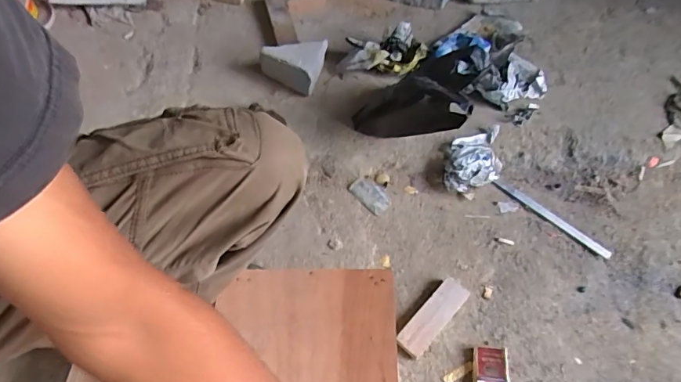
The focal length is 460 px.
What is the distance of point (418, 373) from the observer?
0.741 m

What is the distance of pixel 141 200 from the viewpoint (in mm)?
392

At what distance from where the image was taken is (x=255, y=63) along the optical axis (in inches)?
41.34

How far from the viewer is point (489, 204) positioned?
921 mm

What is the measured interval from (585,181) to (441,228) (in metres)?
0.351

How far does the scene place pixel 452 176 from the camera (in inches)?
36.25

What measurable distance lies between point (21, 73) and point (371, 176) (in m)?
0.760

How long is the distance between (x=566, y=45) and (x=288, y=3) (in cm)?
72.1

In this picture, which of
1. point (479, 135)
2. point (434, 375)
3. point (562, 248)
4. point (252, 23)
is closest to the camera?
point (434, 375)

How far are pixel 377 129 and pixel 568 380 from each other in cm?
57.2

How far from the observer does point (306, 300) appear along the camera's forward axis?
1.870 feet

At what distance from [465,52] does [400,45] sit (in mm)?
249

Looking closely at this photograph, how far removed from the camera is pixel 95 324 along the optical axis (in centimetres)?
28.1

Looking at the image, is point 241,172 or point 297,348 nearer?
point 241,172

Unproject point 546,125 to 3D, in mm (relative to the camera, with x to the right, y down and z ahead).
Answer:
(463, -147, 1007)

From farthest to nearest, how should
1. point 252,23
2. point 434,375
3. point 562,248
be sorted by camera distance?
point 252,23 → point 562,248 → point 434,375

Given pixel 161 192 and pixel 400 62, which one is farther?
pixel 400 62

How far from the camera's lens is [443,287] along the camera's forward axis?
800 mm

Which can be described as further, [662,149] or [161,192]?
[662,149]

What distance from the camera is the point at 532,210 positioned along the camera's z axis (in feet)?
3.014

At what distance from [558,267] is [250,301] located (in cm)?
59.8

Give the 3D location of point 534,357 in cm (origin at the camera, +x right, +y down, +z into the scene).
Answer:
(32.9, 28.3, 75.1)

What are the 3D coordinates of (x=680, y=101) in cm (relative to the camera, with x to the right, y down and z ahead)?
(80.2, -21.2, 104.5)
